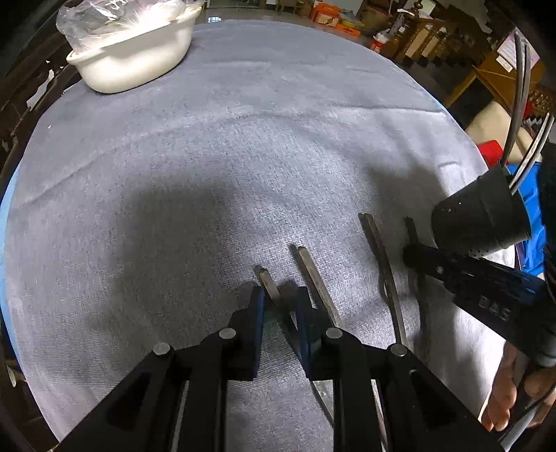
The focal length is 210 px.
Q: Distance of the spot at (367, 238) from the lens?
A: 152 mm
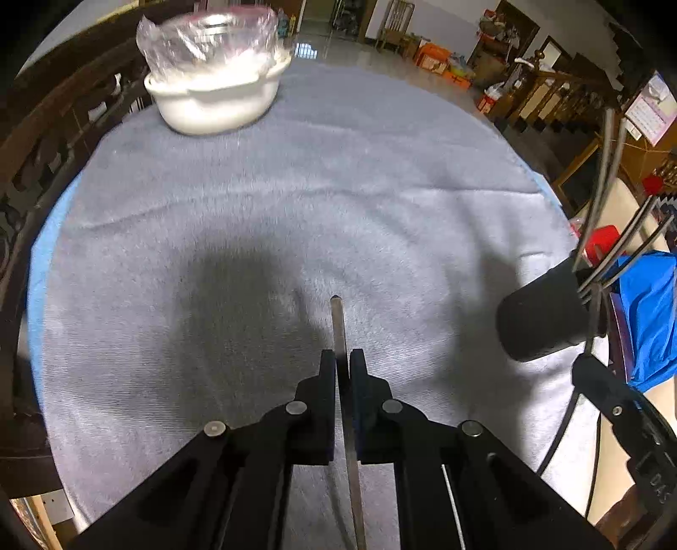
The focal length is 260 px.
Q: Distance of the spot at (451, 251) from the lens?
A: 240 mm
